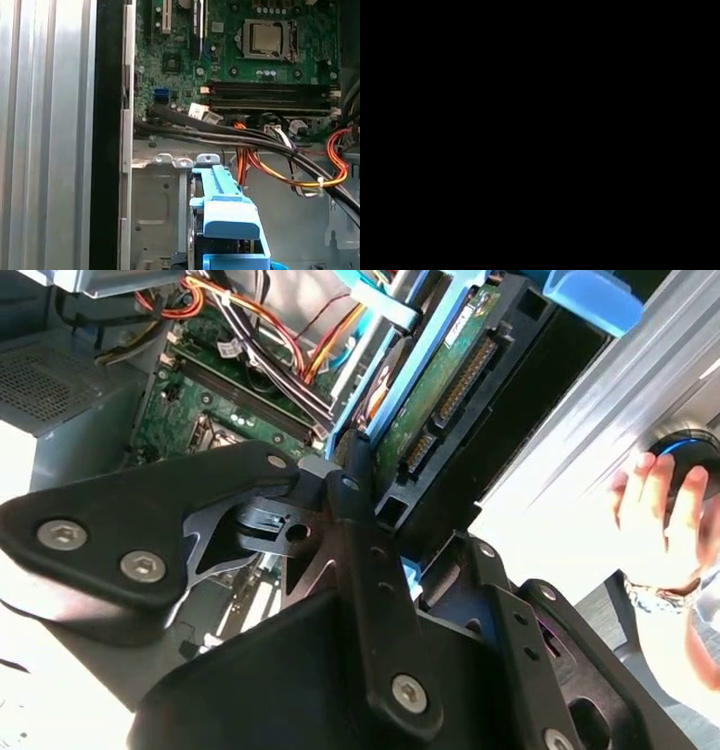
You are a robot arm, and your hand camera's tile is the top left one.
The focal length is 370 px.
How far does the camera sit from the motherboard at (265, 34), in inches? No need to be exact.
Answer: 16
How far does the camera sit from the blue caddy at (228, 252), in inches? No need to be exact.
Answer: 5
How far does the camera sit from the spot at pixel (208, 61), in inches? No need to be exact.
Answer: 16
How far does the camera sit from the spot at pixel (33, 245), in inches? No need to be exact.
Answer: 17
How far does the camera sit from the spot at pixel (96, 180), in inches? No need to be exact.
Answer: 10
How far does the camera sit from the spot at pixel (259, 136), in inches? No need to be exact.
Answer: 14
